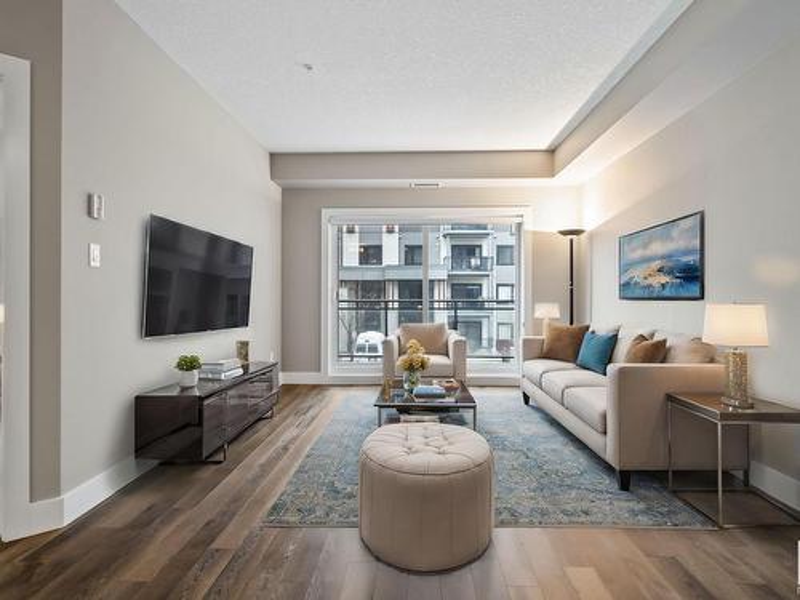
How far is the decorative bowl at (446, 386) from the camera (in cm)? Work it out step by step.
Endpoints: (432, 384), (460, 383)
Real size ≈ 25.1 cm
Apparent size = √((460 − 432)² + (384 − 383)²) = 28 px
Focal length ≈ 440 px
Depth = focal length × real size ÷ apparent size = 440 × 25.1 ÷ 28 = 394.4 cm
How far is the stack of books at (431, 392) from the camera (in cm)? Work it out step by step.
Endpoints: (413, 391), (446, 392)
Real size ≈ 26.5 cm
Apparent size = √((446 − 413)² + (392 − 391)²) = 33 px
Depth = focal length × real size ÷ apparent size = 440 × 26.5 ÷ 33 = 353.3 cm
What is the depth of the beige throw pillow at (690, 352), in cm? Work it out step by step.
Endpoints: (667, 351), (716, 351)
Real size ≈ 31.7 cm
Apparent size = 716 − 667 = 49 px
Depth = focal length × real size ÷ apparent size = 440 × 31.7 ÷ 49 = 284.7 cm
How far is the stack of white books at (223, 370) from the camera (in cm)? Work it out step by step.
Endpoints: (198, 372), (242, 367)
Real size ≈ 33.7 cm
Apparent size = √((242 − 198)² + (372 − 367)²) = 44 px
Depth = focal length × real size ÷ apparent size = 440 × 33.7 ÷ 44 = 337.0 cm
